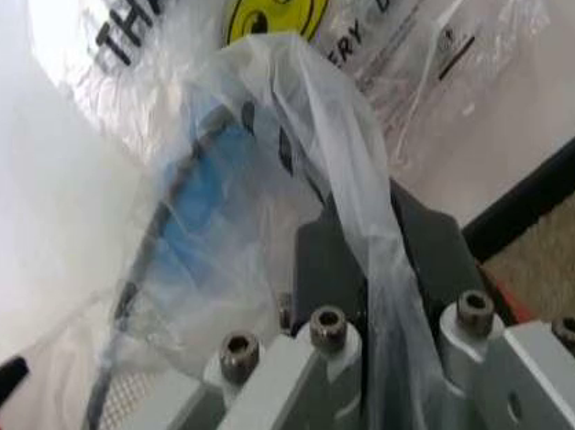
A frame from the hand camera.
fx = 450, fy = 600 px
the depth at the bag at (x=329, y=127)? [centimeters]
12.7 cm

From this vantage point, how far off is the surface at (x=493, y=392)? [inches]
3.3 in

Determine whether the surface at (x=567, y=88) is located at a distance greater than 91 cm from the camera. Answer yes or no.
no

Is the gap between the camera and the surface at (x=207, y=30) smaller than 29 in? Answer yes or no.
yes

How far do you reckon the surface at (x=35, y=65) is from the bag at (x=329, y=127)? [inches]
17.0 in

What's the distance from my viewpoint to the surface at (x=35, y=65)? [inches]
18.0 in

